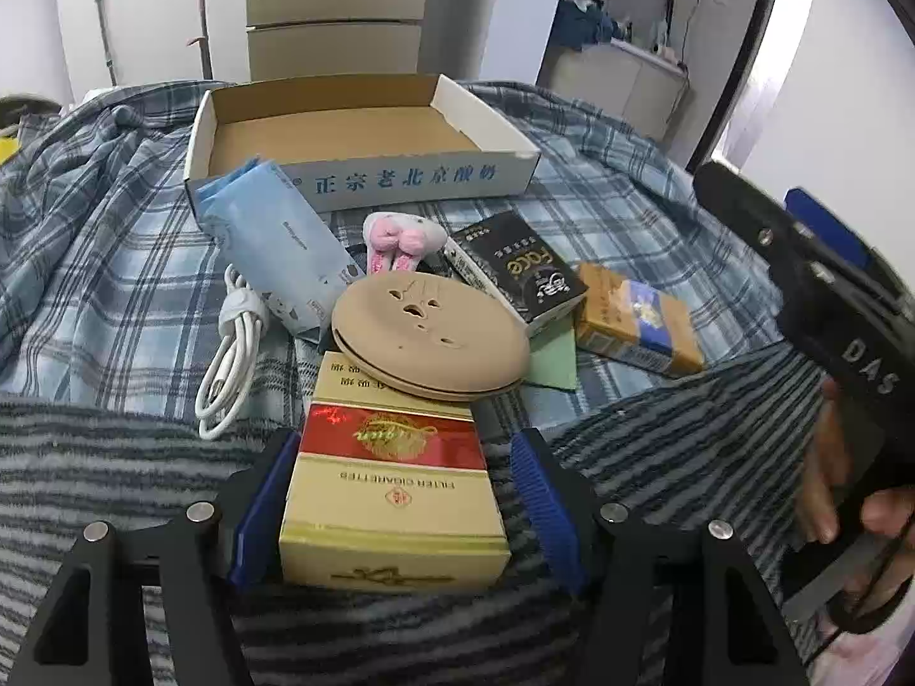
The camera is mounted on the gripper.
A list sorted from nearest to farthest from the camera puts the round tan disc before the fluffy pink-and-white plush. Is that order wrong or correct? correct
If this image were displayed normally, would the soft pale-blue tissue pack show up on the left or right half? left
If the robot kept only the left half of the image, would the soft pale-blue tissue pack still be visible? yes
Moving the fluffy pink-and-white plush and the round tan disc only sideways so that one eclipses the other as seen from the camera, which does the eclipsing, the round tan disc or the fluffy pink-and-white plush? the round tan disc
